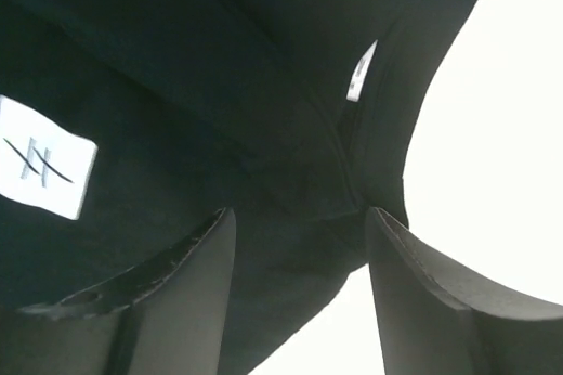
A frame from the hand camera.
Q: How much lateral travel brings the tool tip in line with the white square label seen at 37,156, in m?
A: Left by 0.128 metres
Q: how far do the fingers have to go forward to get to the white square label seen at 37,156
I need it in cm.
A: ~5.7 centimetres
